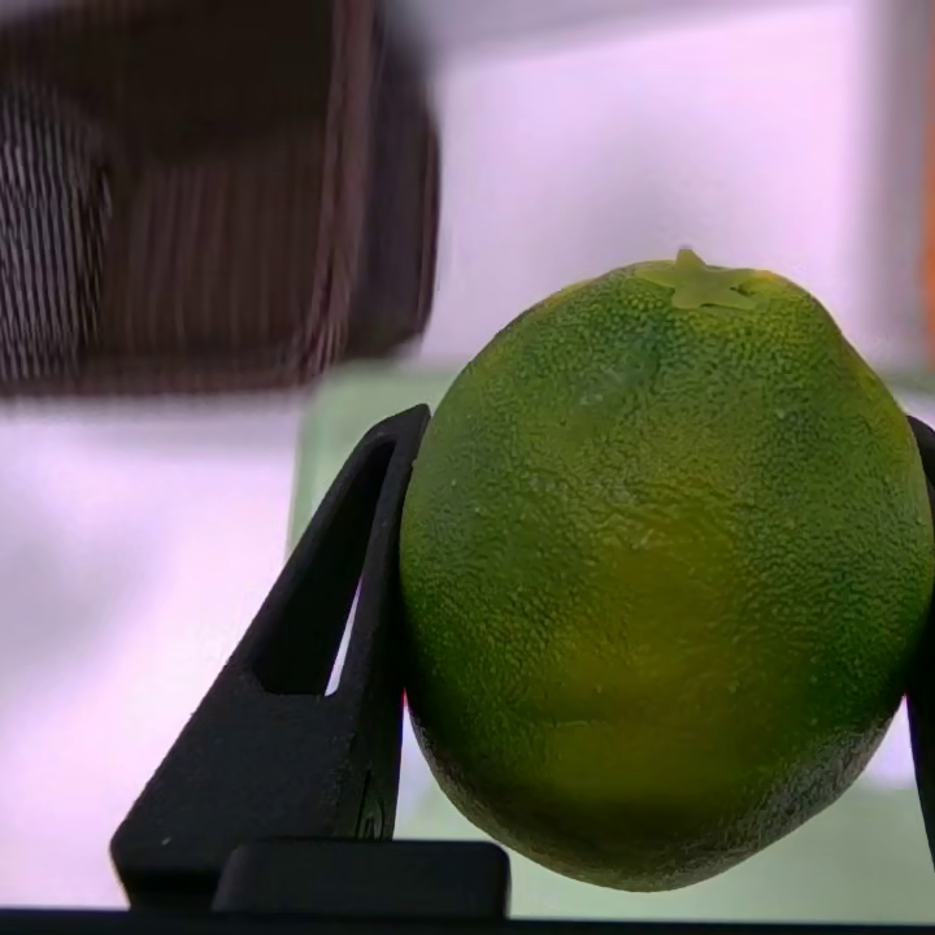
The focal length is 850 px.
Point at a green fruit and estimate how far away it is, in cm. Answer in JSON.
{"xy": [668, 549], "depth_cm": 8.1}
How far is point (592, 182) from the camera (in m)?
0.391
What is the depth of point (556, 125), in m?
0.401
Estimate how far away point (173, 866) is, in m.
0.065
